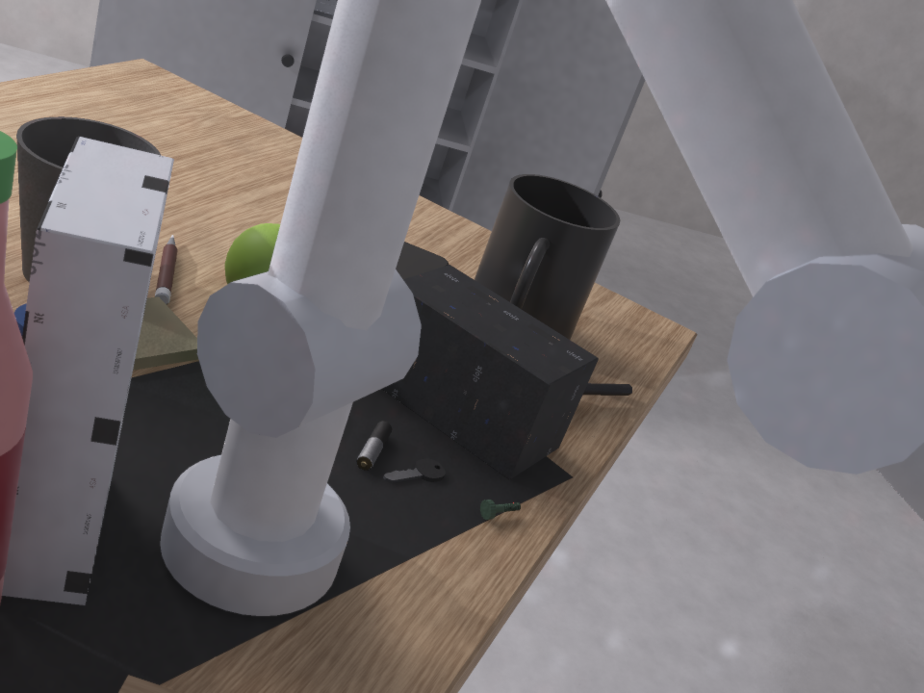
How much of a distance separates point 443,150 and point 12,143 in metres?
2.444

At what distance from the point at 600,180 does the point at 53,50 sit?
6.352 feet

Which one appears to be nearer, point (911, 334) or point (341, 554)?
point (911, 334)

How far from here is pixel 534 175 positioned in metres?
0.868

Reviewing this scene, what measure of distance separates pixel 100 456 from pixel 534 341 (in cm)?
32.0

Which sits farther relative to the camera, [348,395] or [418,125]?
[348,395]

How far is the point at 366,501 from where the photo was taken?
2.082 feet

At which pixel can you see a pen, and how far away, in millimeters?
(166,271), 766 millimeters

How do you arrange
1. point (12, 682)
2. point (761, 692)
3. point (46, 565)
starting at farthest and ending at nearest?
point (761, 692)
point (46, 565)
point (12, 682)

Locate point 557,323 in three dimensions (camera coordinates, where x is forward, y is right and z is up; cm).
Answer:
(84.9, 7.5, 1.8)

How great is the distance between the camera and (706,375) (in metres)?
2.810

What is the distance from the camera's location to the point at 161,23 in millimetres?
2287

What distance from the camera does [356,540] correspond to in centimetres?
60.3

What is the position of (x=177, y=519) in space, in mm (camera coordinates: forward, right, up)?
(526, -139, -84)

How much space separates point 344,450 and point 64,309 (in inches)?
10.77

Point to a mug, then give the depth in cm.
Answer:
[548, 248], 81.1 cm

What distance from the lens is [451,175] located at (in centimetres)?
264.1

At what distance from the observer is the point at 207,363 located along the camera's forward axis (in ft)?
1.604

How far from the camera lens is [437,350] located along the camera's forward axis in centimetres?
70.6
